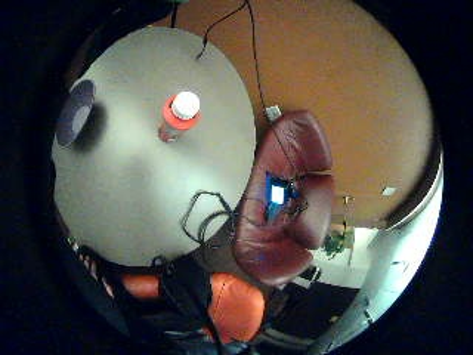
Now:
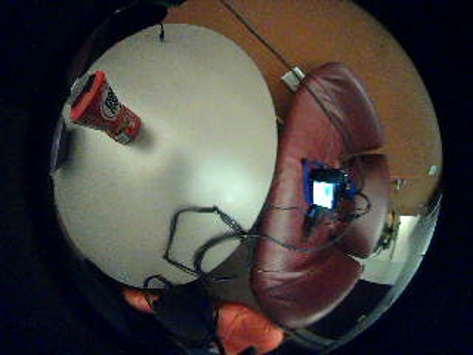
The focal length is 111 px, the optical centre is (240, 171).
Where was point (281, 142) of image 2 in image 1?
[255, 159]
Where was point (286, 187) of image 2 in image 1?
[255, 187]
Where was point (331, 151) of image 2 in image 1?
[286, 169]
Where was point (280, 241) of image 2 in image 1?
[251, 221]
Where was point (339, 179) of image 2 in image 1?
[287, 185]
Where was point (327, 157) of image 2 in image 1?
[283, 172]
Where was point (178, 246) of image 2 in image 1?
[191, 218]
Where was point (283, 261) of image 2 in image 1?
[253, 234]
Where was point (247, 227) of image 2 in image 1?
[232, 208]
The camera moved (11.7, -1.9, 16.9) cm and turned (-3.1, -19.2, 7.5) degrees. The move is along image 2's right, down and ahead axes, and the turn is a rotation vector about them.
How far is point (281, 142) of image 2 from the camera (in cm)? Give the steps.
In image 1: (255, 159)
Lens distortion: small
With the camera's turn undone = (255, 159) rotated by (3.1, 19.2, -7.5) degrees = (294, 146)
Shift in x = 294 − 281 = 13 px
Pixels from centre = 294 − 240 = 54 px
Depth = (focal length × move right − pixels from centre × move ahead) ÷ shift = (111 × 11.7 − 54 × 16.9) ÷ 13 = (1298.7 − 912.6) ÷ 13 = 386.1 ÷ 13 = 29.7 cm
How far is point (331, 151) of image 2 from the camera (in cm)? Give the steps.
In image 1: (286, 169)
Lens distortion: too large to triangulate
Depth ≈ 38.1 cm
